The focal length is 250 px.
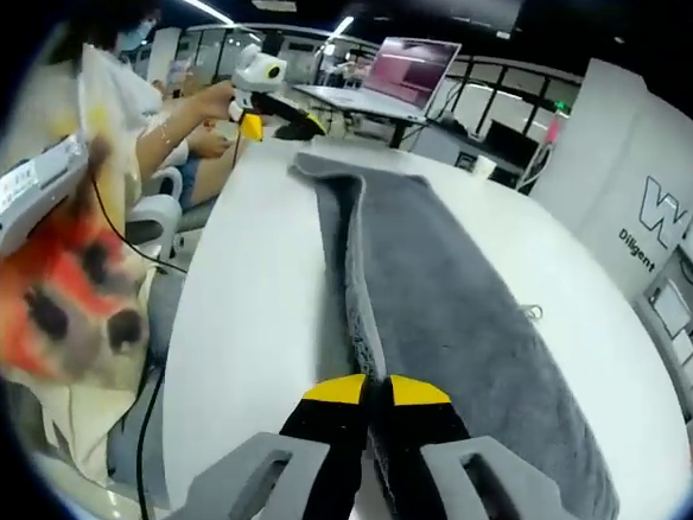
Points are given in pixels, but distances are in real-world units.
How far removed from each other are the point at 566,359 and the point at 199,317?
417mm

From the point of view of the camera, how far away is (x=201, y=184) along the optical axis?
651 millimetres

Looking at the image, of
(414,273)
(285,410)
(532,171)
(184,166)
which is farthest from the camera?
(532,171)

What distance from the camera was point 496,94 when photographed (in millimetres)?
3126

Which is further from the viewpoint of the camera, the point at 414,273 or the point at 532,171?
the point at 532,171

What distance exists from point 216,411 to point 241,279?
0.388 ft

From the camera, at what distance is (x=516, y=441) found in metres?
0.131

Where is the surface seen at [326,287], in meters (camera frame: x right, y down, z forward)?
(-0.018, 0.025, 0.227)

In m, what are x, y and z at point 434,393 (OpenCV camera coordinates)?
(0.034, 0.054, 0.086)

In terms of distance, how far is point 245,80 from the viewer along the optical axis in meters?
0.291

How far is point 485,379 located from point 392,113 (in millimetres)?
575

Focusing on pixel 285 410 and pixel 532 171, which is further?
pixel 532 171

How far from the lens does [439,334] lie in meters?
0.212

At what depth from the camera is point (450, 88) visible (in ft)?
14.096

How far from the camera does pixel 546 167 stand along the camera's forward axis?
6.322 feet

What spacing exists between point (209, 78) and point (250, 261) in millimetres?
6636

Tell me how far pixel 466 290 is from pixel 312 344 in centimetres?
19.1

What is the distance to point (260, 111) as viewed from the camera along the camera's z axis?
1.194 feet

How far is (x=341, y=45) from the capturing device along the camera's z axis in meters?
4.351

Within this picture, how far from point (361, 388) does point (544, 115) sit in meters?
4.179

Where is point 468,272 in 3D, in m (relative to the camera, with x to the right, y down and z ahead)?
(0.157, 0.016, 0.299)

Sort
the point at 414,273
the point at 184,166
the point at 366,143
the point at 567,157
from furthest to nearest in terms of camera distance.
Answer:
the point at 567,157 > the point at 366,143 > the point at 184,166 > the point at 414,273

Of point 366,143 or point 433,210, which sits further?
point 366,143
